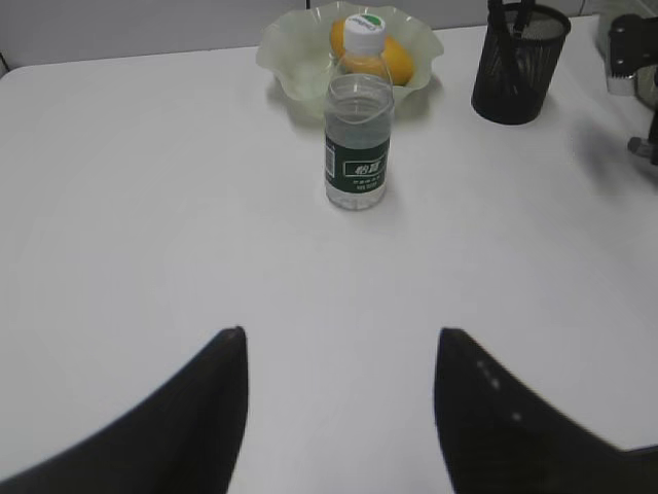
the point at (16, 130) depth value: 56.2 centimetres
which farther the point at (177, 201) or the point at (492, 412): the point at (177, 201)
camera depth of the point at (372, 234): 46.0 centimetres
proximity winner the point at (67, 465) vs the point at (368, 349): the point at (67, 465)
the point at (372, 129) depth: 41.4 centimetres
